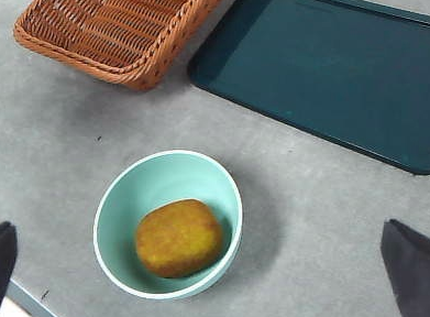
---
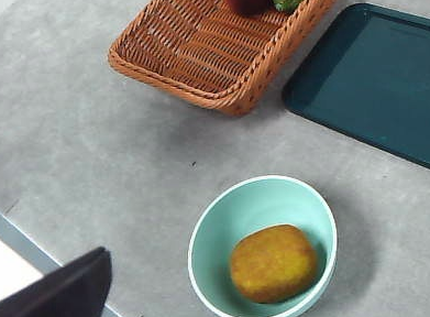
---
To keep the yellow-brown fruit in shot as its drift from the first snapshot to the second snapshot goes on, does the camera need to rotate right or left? right
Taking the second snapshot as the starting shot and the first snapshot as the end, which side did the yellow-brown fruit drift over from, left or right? right
